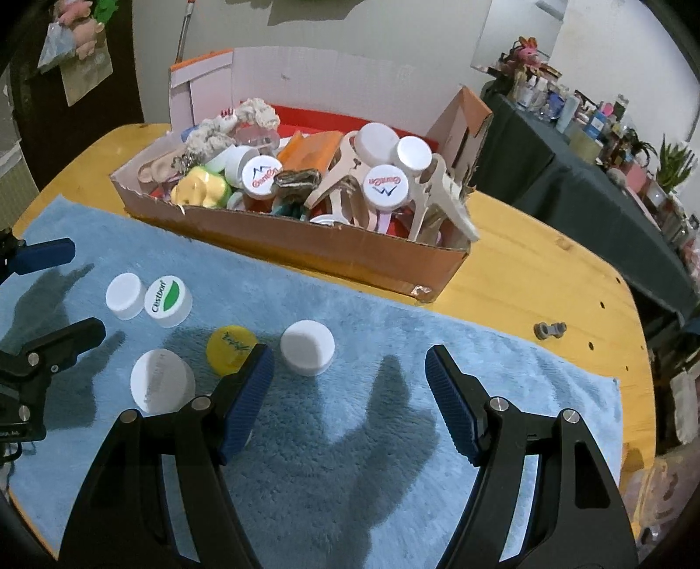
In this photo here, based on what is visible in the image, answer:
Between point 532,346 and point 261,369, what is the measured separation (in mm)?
186

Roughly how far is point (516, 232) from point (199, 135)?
32.4 cm

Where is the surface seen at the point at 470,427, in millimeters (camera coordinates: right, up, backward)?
(36, -43, -64)

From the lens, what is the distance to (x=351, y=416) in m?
0.127

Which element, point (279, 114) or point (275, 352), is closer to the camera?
point (275, 352)

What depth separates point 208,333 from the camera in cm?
14.0

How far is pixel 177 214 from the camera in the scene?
15.2 centimetres

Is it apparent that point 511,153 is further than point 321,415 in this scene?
Yes

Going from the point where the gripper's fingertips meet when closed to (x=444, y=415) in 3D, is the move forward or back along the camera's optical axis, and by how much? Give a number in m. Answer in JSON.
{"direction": "back", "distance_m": 0.043}

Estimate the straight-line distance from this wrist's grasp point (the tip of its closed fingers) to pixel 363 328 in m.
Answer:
0.030

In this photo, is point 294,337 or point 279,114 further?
point 279,114

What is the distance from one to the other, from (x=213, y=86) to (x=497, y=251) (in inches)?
14.01

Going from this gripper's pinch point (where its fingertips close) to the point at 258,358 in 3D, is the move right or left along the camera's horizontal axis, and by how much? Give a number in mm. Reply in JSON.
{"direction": "left", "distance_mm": 37}

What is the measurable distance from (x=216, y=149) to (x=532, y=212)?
58.1cm

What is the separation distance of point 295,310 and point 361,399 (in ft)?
0.212

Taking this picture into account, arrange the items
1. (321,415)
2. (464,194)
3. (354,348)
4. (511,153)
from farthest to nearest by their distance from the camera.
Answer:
(511,153)
(464,194)
(354,348)
(321,415)

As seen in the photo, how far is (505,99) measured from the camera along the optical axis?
63.2cm

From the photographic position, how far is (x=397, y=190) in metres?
0.168

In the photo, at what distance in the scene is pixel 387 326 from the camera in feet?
0.528

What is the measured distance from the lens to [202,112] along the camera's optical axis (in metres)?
0.229

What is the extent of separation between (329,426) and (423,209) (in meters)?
0.142

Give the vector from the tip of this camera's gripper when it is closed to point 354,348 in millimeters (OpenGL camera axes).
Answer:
(2, -3, -20)

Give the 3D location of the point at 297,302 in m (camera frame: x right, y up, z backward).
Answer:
(-0.030, -0.014, -0.161)

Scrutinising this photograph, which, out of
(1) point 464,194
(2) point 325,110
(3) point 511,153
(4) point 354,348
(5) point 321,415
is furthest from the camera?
(3) point 511,153

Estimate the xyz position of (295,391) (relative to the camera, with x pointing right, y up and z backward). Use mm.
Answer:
(-27, -59, -130)

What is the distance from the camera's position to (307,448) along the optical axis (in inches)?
4.47

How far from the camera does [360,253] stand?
148mm
